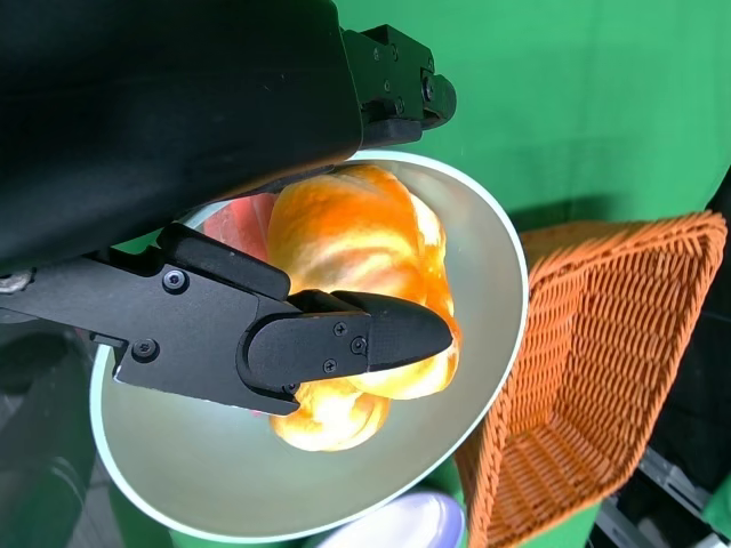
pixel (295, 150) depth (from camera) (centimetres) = 8.9
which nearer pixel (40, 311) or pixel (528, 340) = pixel (40, 311)
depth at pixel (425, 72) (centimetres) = 15.4
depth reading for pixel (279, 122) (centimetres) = 8.5
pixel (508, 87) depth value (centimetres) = 27.8
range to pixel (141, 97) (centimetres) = 6.6
